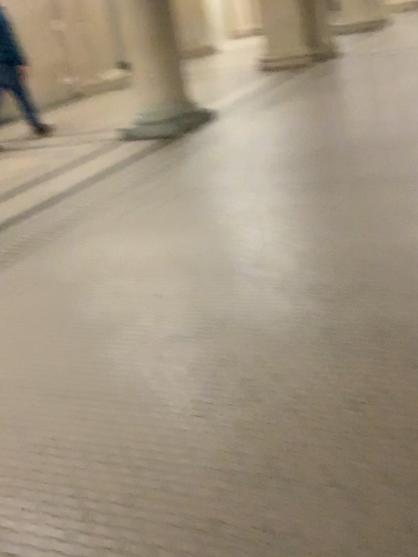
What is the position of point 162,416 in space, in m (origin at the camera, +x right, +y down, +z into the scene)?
(-0.15, 0.43, 2.38)

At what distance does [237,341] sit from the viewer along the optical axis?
2.76 metres

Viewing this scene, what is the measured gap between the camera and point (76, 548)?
186cm

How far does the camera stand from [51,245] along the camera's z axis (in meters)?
4.24

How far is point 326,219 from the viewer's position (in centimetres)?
385

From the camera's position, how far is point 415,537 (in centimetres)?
172

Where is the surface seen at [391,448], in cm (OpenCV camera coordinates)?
(47, 44, 203)

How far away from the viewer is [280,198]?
4.33 metres

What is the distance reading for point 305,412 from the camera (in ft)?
7.41

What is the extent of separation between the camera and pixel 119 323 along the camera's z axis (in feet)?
10.1

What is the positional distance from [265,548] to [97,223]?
117 inches

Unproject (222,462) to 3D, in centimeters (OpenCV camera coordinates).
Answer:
(4, 50, 210)

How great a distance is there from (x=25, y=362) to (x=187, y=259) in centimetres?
106

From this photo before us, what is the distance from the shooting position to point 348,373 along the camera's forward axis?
2415mm
